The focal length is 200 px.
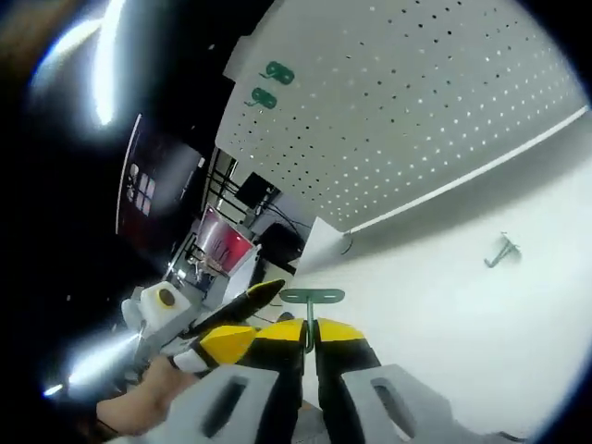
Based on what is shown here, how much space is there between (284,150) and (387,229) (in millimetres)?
244

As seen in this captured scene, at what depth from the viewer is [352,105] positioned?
8.82 inches

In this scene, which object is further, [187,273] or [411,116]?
[187,273]

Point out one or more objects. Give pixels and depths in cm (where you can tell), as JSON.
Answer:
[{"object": "white pegboard mounting plate", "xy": [416, 102], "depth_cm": 18.4}, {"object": "loose green hook", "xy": [502, 250]}, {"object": "green hook assembly", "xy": [312, 298], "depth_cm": 13.4}]

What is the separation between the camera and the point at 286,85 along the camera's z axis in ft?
0.733

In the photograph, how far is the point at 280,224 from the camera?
2.606 metres

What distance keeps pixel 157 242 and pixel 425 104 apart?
92.7 cm

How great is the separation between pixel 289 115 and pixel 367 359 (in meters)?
0.307

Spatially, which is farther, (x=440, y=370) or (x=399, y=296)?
(x=399, y=296)

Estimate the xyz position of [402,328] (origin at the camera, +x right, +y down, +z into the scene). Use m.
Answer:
(0.126, 0.135, 0.212)

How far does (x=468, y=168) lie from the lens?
0.721 ft

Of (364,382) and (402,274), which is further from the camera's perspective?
(402,274)

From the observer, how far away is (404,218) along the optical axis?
1.089 feet

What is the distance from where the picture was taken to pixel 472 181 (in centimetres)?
22.5

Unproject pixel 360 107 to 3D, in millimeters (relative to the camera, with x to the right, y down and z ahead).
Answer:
(71, -162, 222)

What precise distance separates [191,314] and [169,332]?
44 millimetres

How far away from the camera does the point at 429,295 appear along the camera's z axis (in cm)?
20.8

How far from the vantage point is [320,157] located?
31.6 centimetres
